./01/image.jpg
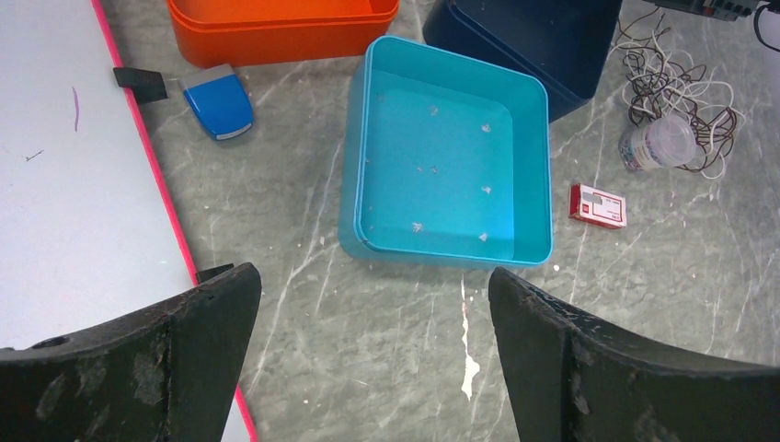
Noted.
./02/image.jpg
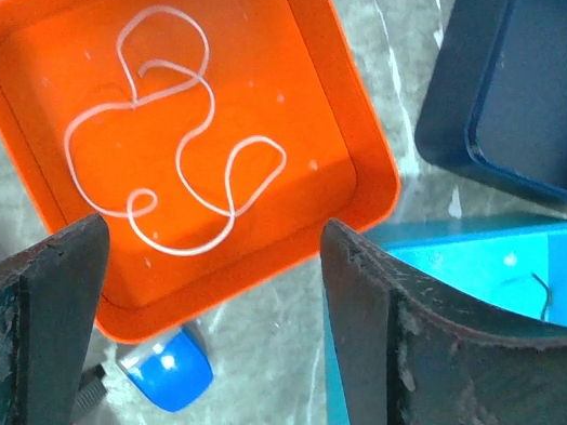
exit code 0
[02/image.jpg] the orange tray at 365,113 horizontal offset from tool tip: Right by 80mm.
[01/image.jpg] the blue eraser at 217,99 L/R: Left.
